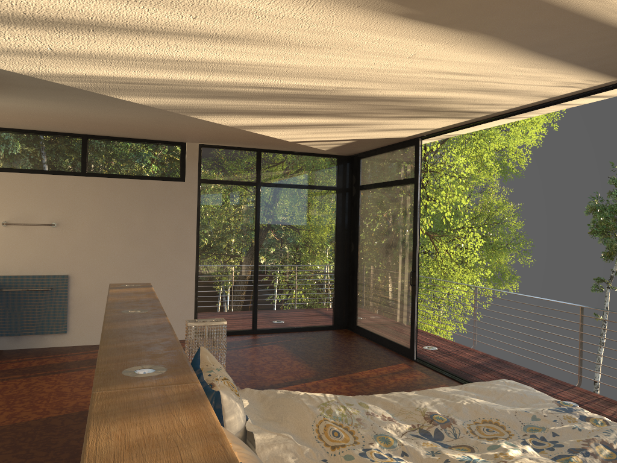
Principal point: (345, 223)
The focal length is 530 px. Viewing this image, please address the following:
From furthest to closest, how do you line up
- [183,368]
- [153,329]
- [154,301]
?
1. [154,301]
2. [153,329]
3. [183,368]

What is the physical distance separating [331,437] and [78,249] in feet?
17.0

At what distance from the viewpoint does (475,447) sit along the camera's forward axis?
2217 millimetres

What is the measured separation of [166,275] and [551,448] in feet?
17.6

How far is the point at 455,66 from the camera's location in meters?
2.45

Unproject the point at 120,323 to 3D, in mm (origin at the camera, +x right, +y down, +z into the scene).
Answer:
(-1103, 488, 2603)

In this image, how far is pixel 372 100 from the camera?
3.11 meters

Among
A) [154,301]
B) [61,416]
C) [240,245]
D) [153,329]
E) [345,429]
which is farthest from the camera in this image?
[240,245]

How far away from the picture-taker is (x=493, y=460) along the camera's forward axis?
2007 millimetres

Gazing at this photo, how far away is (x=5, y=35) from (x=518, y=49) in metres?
1.85

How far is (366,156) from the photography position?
7.20 metres

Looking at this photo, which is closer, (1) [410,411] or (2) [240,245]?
(1) [410,411]

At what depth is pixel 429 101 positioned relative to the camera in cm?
342

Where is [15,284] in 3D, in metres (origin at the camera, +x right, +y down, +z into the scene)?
(-3.68, 0.68, 5.95)

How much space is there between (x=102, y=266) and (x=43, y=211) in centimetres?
88

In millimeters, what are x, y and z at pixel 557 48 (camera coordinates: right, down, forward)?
(924, -762, 2320)

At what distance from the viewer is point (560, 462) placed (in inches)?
81.0

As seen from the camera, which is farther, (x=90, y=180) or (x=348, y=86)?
(x=90, y=180)

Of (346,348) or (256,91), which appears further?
(346,348)

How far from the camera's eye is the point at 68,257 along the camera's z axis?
6.17m

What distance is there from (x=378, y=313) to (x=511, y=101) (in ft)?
11.9

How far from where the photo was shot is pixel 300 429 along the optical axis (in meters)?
2.14

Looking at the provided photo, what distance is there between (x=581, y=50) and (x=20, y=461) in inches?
152
